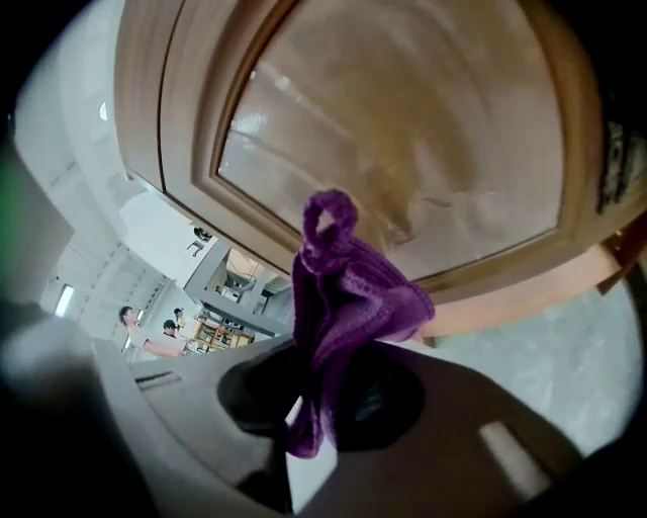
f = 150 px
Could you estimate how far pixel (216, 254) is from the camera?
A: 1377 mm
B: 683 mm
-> B
